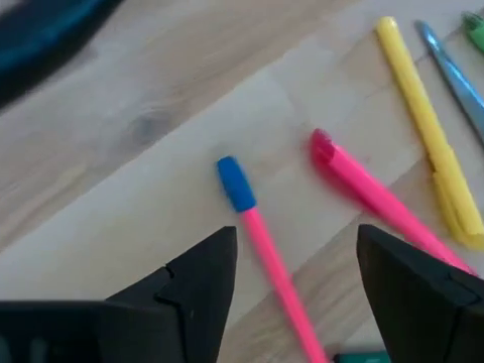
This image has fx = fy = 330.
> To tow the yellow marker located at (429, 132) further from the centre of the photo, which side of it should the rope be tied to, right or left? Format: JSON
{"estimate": "right"}
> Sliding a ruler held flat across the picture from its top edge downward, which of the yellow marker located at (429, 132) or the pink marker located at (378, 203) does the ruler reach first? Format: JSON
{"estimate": "the yellow marker"}
